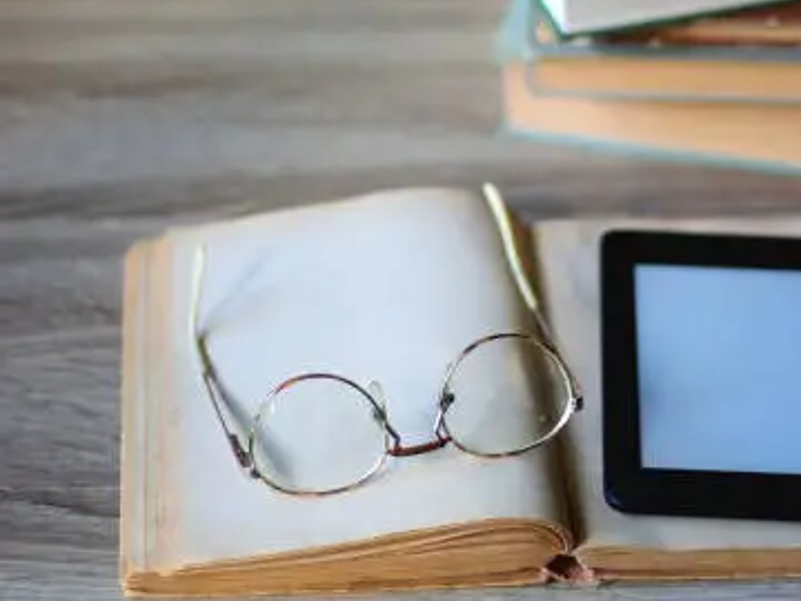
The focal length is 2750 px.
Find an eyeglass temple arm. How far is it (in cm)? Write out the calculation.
Position in the image: (208, 366)
Endpoints: (196, 250), (245, 470)
Size in pixels = √((245 − 196)² + (470 − 250)²) = 225 px
True size ≈ 8.5 cm
Depth = focal length × true size ÷ size in pixels = 2750 × 8.5 ÷ 225 = 103.9 cm
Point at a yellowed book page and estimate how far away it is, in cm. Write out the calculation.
Position in the image: (361, 332)
Endpoints: (161, 568), (486, 208)
Size in pixels = √((486 − 161)² + (568 − 208)²) = 485 px
True size ≈ 18.6 cm
Depth = focal length × true size ÷ size in pixels = 2750 × 18.6 ÷ 485 = 105.5 cm
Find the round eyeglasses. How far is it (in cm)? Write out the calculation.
Position in the image: (361, 421)
Endpoints: (228, 439), (570, 372)
Size in pixels = √((570 − 228)² + (439 − 372)²) = 349 px
True size ≈ 12.9 cm
Depth = focal length × true size ÷ size in pixels = 2750 × 12.9 ÷ 349 = 101.6 cm
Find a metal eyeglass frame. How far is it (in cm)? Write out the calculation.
Position in the image: (377, 404)
Endpoints: (216, 417), (555, 346)
Size in pixels = √((555 − 216)² + (417 − 346)²) = 346 px
True size ≈ 12.8 cm
Depth = focal length × true size ÷ size in pixels = 2750 × 12.8 ÷ 346 = 101.7 cm
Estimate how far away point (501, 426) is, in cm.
101.5
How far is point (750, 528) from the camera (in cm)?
99.4
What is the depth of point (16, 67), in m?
1.259
